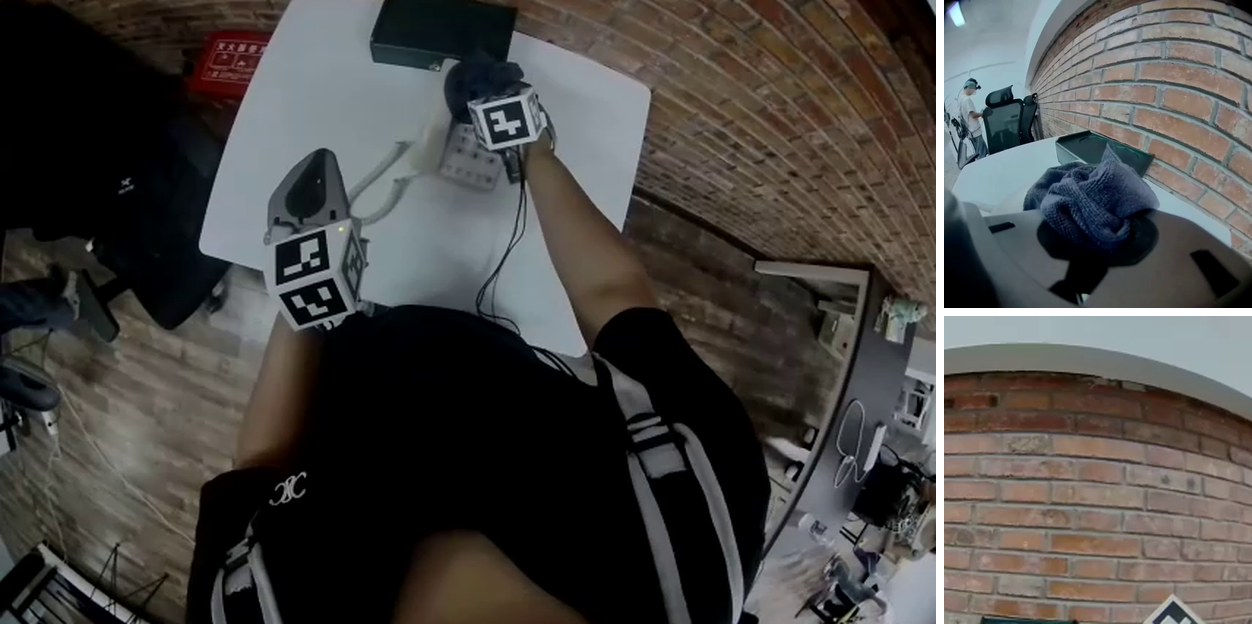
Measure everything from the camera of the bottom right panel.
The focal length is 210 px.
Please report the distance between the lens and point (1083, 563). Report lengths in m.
Its depth is about 0.493 metres.
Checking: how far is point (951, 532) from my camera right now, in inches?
Close to 15.8 inches.
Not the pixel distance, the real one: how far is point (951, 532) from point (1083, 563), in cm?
I'd say 33.7 centimetres.
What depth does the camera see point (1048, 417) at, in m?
Approximately 0.541 metres.
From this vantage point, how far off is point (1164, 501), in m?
Looks like 0.598 metres.
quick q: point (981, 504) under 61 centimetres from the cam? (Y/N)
Y
